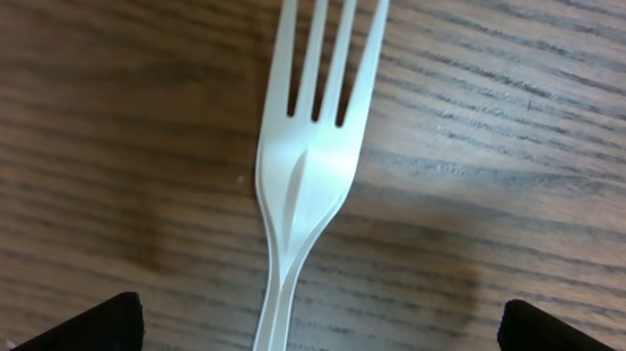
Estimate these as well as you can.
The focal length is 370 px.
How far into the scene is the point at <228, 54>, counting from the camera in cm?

9.7cm

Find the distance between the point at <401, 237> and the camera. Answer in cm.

10.4cm

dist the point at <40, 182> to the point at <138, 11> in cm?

5.6cm

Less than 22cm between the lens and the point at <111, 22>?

yes

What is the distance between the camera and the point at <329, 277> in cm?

10.7cm

